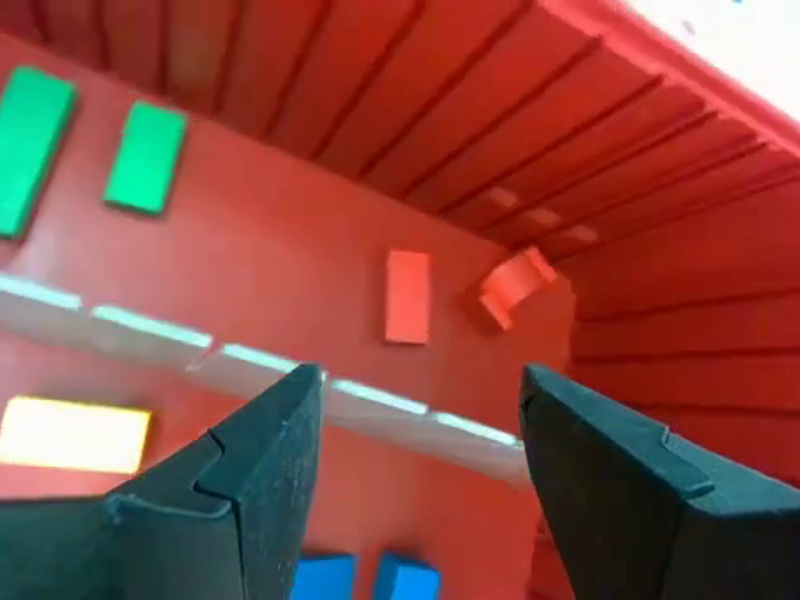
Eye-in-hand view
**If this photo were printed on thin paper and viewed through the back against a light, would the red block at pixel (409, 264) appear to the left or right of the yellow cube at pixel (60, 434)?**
left

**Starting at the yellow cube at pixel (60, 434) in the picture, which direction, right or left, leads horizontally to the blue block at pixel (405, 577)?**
right

